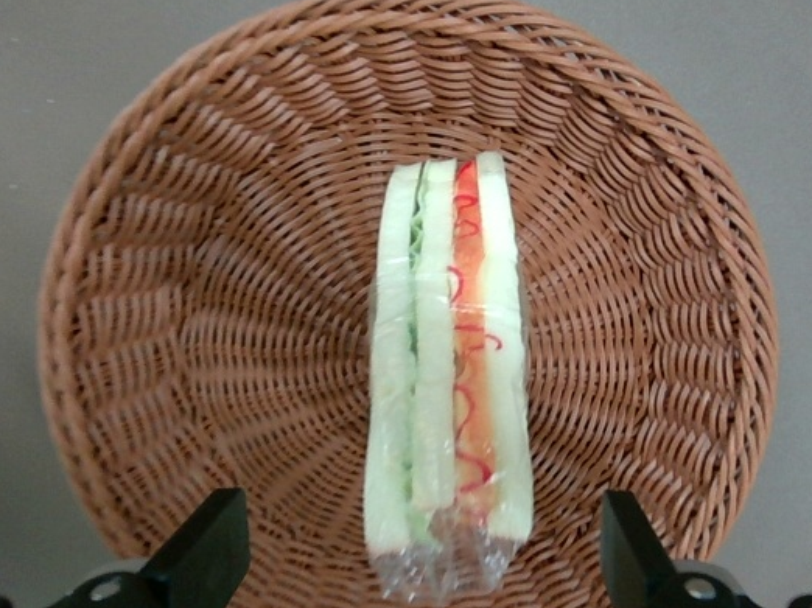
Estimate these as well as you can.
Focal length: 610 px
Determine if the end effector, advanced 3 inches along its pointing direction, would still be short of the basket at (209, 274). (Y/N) Y
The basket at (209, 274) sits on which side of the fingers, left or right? left
